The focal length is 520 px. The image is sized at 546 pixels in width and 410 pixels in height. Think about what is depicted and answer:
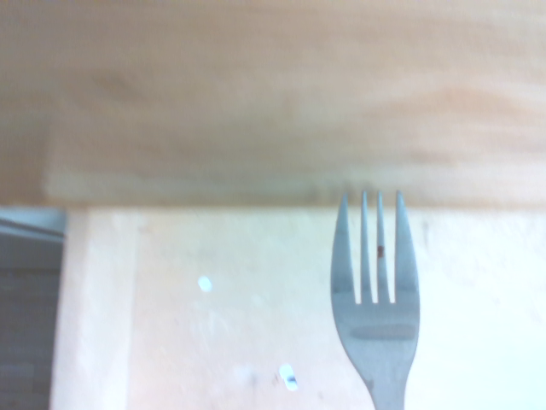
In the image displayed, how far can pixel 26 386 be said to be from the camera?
113.2cm

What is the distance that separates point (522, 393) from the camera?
34.9 centimetres

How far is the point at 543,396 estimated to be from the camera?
348 millimetres

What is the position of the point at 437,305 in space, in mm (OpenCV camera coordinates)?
(114, 69, 360)

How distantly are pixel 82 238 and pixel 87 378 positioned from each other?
0.077 metres

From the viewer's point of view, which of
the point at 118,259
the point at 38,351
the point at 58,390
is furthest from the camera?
the point at 38,351

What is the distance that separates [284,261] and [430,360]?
0.390 ft

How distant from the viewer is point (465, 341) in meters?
0.355

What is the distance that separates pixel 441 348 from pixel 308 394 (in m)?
0.096

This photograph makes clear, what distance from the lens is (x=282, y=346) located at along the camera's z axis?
1.177ft

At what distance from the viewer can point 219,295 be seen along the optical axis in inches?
14.35

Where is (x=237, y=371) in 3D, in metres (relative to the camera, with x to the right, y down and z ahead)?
(-0.024, 0.113, 0.357)

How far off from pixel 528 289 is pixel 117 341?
0.278 meters

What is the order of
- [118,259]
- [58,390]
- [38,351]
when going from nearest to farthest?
[58,390] → [118,259] → [38,351]

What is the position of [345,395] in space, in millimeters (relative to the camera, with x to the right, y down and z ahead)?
(49, 129, 353)

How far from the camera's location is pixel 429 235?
1.204ft

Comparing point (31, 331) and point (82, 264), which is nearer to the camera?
point (82, 264)

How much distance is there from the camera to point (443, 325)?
35.7 cm

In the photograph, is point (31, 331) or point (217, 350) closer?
point (217, 350)

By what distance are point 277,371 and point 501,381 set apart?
0.150 m

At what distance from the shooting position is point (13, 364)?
1.141 m

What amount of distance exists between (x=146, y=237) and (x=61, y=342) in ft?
0.373

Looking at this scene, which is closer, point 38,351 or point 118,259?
point 118,259
